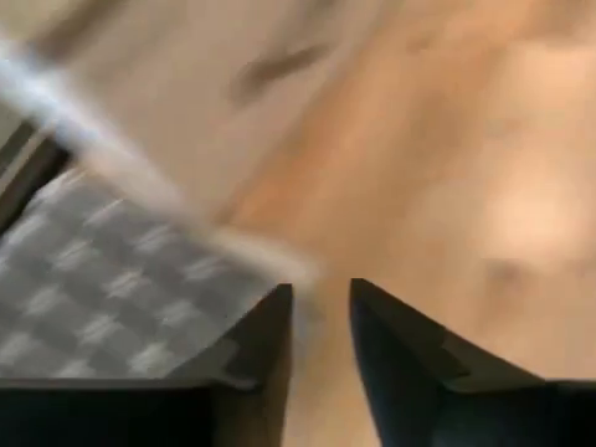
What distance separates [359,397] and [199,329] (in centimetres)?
11.4

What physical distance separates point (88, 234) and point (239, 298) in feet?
0.418

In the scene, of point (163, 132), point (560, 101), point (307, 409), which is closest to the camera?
point (163, 132)

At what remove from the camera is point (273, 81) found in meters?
0.239

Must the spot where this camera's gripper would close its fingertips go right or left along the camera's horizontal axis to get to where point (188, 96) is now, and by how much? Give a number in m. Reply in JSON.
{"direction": "left", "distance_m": 0.057}

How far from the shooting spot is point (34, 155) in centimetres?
31.5

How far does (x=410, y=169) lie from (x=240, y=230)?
5.19 inches

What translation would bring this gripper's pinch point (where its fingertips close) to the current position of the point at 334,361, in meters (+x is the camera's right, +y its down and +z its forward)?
(0.016, 0.069, 0.149)

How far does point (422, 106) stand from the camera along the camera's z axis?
0.312m

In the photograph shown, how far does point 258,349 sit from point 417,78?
0.305m

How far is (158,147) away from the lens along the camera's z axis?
180 millimetres

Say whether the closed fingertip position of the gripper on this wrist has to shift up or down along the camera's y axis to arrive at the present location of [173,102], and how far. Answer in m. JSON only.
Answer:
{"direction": "up", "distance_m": 0.072}

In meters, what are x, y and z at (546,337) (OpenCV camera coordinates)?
(0.156, 0.071, 0.253)

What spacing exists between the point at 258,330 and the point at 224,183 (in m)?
0.199

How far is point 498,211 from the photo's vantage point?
0.281m

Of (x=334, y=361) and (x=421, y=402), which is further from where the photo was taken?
(x=334, y=361)

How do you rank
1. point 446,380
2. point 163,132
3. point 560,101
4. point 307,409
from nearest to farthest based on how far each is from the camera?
point 446,380
point 163,132
point 307,409
point 560,101

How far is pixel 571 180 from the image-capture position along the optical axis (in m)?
0.284

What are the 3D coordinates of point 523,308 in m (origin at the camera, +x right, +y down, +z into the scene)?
(0.145, 0.055, 0.260)

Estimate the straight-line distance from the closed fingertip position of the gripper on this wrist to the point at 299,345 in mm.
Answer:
165

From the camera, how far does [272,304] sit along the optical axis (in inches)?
3.44

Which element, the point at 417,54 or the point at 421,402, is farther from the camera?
the point at 417,54

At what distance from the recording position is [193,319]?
0.276m

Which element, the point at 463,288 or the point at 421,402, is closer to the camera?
the point at 421,402

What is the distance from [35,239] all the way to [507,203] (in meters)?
0.348

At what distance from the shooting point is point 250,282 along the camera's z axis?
28.0 cm

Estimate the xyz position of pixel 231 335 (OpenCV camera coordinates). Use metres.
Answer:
(-0.011, 0.019, 0.069)
